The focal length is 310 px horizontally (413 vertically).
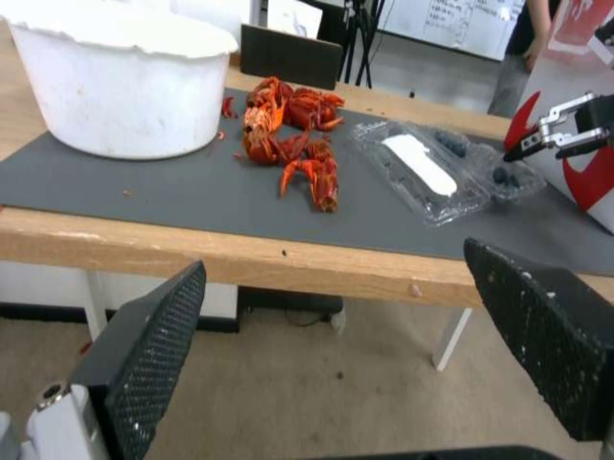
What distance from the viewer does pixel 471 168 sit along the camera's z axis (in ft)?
1.57

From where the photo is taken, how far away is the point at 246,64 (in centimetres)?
70.4

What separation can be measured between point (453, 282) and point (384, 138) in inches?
9.89

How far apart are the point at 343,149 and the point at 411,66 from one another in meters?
2.96

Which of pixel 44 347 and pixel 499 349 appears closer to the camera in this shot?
pixel 44 347

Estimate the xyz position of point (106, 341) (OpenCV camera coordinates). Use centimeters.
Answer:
(-5.0, 2.0, 7.7)

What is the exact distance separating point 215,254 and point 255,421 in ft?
2.82

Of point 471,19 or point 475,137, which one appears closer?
point 475,137

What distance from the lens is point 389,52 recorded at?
116.22 inches

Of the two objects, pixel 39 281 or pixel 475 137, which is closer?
pixel 475 137

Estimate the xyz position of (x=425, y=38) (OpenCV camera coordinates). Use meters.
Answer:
(1.037, -1.299, 2.729)

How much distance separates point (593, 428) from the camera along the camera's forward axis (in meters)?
0.07

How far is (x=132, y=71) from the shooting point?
276 millimetres

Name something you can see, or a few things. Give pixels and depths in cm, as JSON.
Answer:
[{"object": "container", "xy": [448, 170], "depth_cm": 40.2}]

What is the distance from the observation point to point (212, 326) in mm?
1180

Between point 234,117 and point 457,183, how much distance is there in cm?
31.9

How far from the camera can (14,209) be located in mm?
237

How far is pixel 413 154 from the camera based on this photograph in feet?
1.38
